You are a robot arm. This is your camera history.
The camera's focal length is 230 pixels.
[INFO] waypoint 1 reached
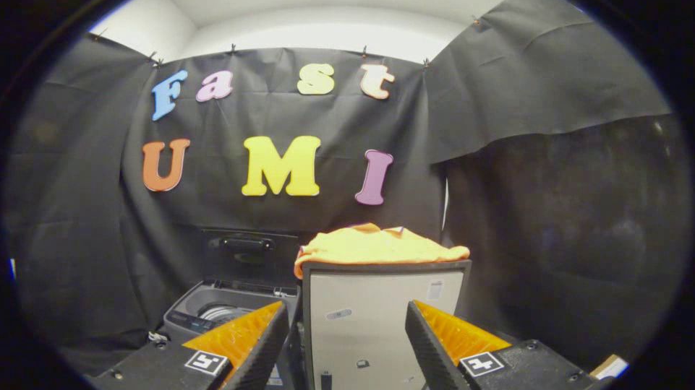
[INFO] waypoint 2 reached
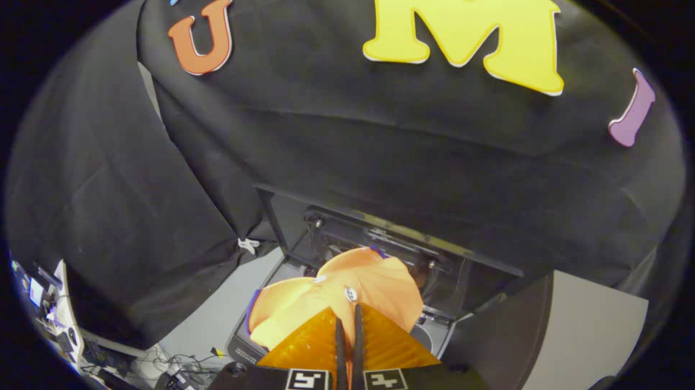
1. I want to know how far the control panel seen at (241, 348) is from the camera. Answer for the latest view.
305 millimetres
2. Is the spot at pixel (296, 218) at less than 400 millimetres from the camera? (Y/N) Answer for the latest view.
Y
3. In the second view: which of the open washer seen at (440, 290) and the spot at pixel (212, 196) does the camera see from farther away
the spot at pixel (212, 196)
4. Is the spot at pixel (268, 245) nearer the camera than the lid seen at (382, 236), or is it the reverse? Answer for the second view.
the lid seen at (382, 236)
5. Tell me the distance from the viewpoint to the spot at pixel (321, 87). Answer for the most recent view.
481 millimetres
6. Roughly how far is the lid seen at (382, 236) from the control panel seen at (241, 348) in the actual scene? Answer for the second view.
365 millimetres
